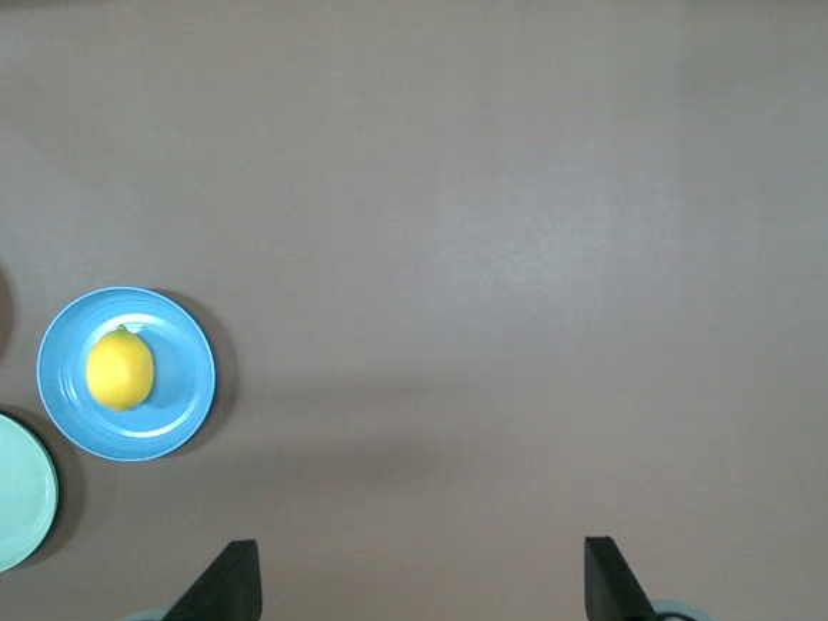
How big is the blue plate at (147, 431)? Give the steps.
Physical size ≈ 19.8 cm
Edge pixels: (37, 374), (214, 374)
Apparent size = 214 - 37 = 177 px
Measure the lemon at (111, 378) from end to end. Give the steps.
Physical size ≈ 7.4 cm
Edge pixels: (93, 397), (145, 346)
Apparent size = √((145 - 93)² + (397 - 346)²) = 73 px
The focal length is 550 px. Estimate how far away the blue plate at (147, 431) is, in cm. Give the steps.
Distance = focal length · physical size / apparent size = 550 · 19.8 / 177 = 61.5 cm
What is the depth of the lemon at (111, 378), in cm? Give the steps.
Distance = focal length · physical size / apparent size = 550 · 7.4 / 73 = 55.8 cm
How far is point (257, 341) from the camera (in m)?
0.64
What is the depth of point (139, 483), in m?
0.66
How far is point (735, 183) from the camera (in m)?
0.63
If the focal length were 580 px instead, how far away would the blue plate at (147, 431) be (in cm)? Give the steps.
Distance = focal length · physical size / apparent size = 580 · 19.8 / 177 = 64.9 cm
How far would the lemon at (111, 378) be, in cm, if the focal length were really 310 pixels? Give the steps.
Distance = focal length · physical size / apparent size = 310 · 7.4 / 73 = 31.4 cm
